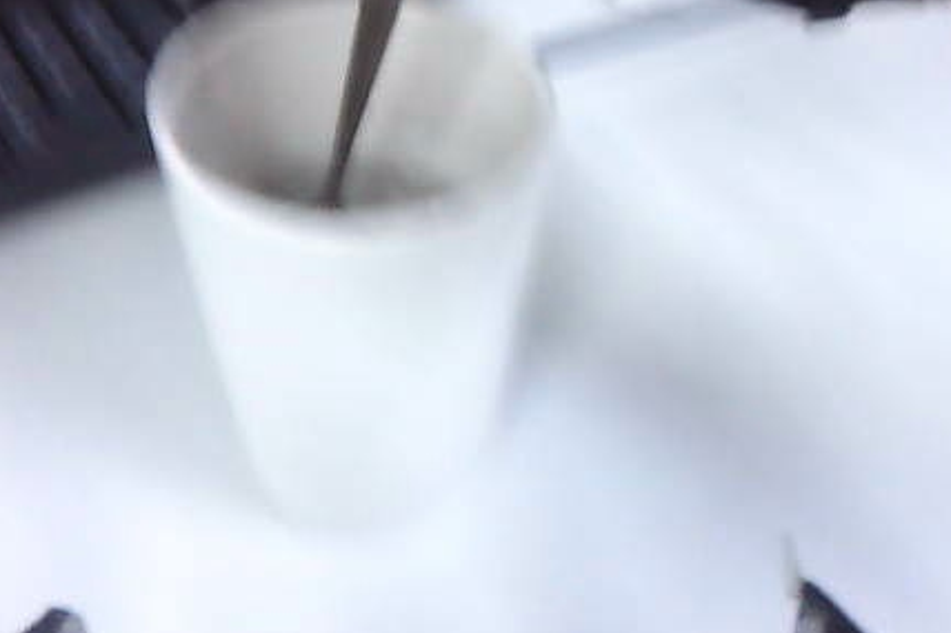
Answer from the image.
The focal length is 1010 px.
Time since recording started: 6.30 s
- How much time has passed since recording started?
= 6.30 s have passed since recording started.
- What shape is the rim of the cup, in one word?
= Round
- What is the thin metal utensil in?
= The thin metal utensil is in the cup.
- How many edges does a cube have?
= Twelve edges
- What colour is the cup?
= The cup is white.
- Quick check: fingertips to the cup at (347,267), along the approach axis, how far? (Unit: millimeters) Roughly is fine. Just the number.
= 94
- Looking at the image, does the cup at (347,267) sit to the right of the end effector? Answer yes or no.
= No
